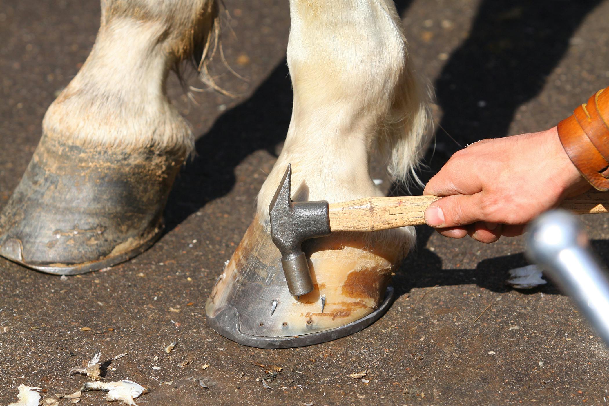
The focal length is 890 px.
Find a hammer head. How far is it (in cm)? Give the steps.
Pixel: (296, 232)
Edges: (289, 164), (300, 294)
Size in the image = √((300 - 289)² + (294 - 164)²) = 130 px
True size ≈ 10.5 cm
Depth = focal length × true size / size in the image = 890 × 10.5 / 130 = 71.9 cm
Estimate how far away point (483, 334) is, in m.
0.773
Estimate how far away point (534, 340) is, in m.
0.762
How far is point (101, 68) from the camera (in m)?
0.869
